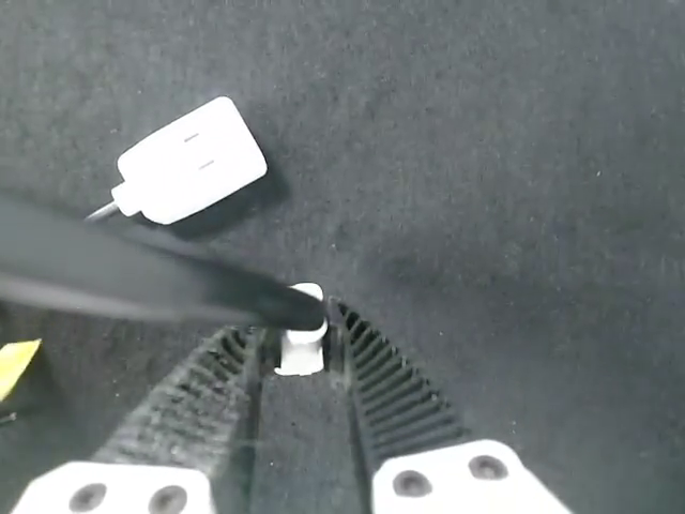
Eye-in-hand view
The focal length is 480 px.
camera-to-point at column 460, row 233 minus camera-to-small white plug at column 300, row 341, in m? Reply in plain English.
The distance from the camera to the point at column 460, row 233 exceeds that to the small white plug at column 300, row 341 by 0.077 meters.
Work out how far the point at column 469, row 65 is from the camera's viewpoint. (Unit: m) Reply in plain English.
The point at column 469, row 65 lies at roughly 0.204 meters from the camera.
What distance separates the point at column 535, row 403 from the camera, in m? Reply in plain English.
Seen from the camera, the point at column 535, row 403 lies at a depth of 0.191 meters.
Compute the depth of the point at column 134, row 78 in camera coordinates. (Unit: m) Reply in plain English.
Looking through the camera, the point at column 134, row 78 is about 0.202 meters away.
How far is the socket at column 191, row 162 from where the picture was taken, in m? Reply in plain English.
The distance from the camera to the socket at column 191, row 162 is 0.174 meters.
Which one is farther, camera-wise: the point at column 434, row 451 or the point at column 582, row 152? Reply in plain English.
Between the point at column 582, row 152 and the point at column 434, row 451, the one that lies farther from the camera is the point at column 582, row 152.
